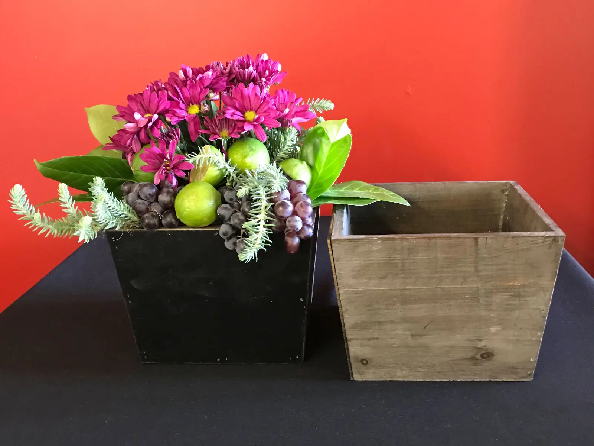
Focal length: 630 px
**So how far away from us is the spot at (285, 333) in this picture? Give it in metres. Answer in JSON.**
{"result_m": 0.775}

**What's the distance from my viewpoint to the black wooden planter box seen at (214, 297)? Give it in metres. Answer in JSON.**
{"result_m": 0.758}

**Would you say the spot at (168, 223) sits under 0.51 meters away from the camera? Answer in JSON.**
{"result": false}

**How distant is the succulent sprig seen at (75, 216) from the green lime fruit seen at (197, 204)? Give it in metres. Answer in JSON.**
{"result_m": 0.141}

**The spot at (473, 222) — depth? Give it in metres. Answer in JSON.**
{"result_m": 0.857}

